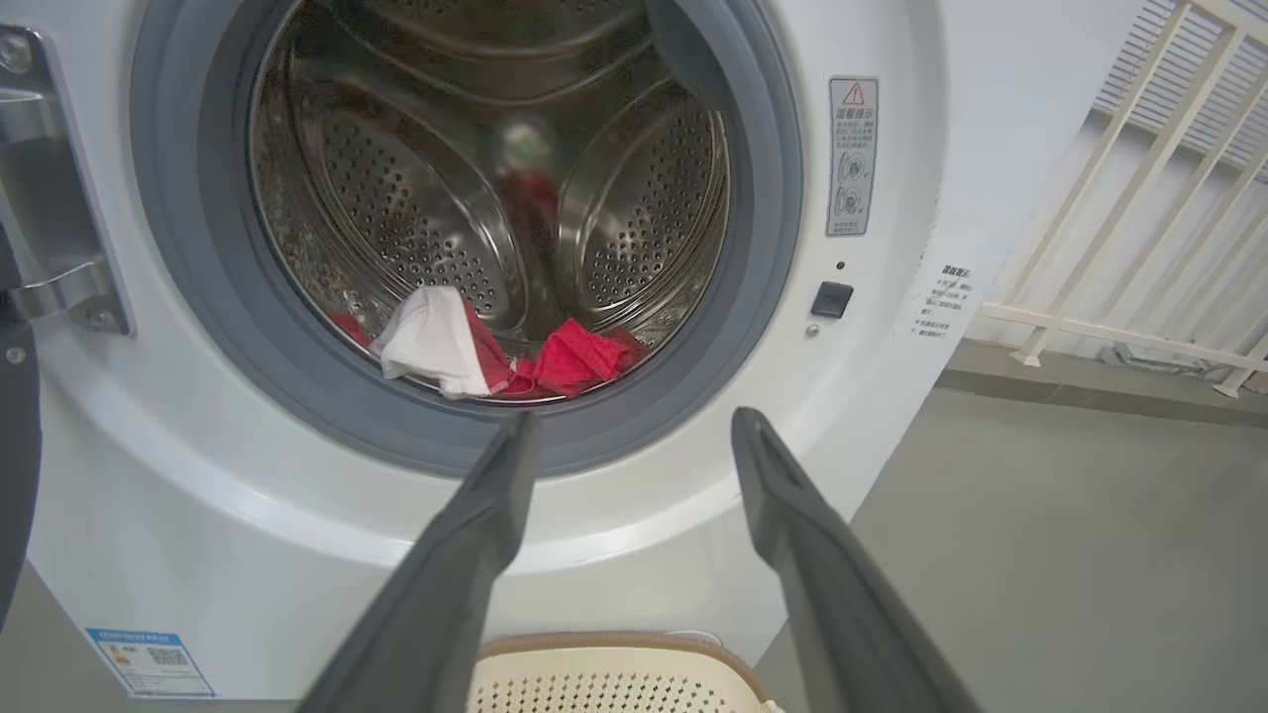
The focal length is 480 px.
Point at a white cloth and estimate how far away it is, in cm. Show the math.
Pixel: (424, 345)
Edges: (381, 363), (472, 336)
Size in pixels = sqrt((472 - 381)^2 + (363 - 336)^2) = 95 px
True size: about 6.9 cm
Depth = focal length * true size / size in pixels = 480 * 6.9 / 95 = 34.9 cm
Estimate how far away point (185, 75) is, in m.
0.196
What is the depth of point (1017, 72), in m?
0.233
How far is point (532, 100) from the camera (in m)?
0.536
